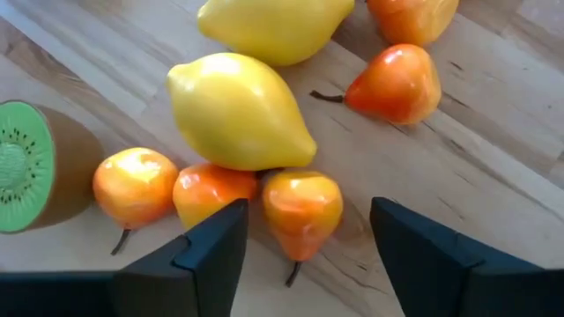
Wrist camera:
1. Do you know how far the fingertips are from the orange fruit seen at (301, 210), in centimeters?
0.8 cm
